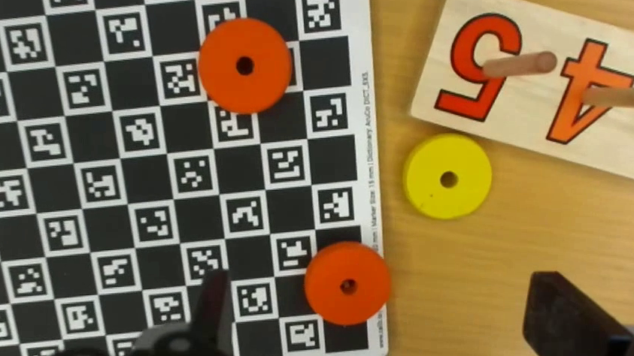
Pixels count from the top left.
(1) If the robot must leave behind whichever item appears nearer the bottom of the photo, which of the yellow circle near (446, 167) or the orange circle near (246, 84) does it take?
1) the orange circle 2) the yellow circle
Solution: 1
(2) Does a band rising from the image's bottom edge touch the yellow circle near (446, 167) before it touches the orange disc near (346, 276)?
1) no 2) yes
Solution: 1
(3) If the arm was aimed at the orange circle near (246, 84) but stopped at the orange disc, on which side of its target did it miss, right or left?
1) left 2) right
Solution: 2
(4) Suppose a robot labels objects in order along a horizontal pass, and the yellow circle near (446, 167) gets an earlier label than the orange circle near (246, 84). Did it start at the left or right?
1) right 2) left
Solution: 1
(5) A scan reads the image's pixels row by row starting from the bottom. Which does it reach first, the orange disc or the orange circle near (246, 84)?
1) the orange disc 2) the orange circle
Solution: 1
